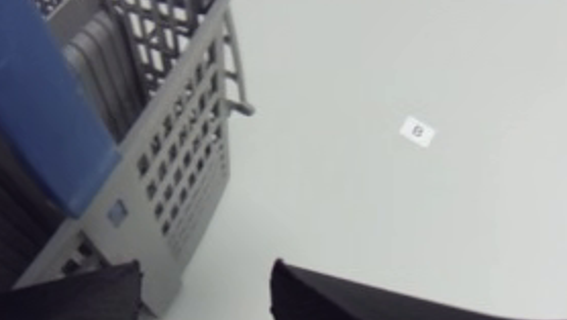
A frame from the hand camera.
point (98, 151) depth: 94 mm
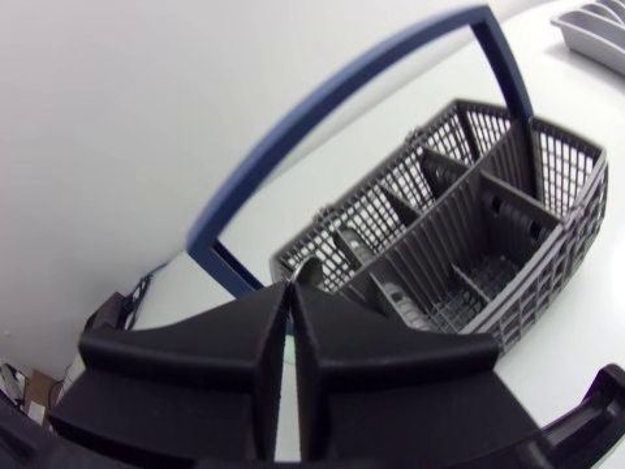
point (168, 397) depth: 36 mm
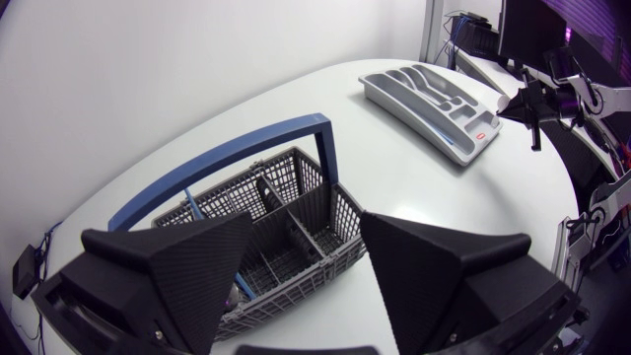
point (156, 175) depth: 445 mm
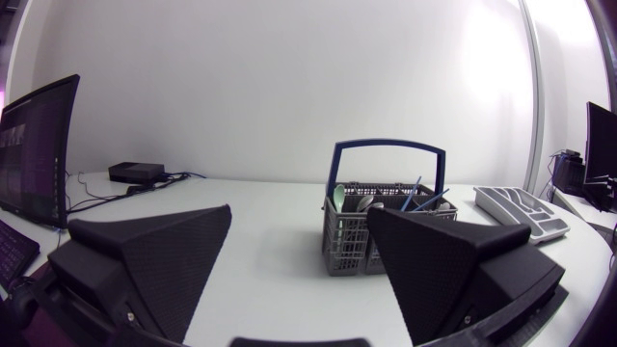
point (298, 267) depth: 337 mm
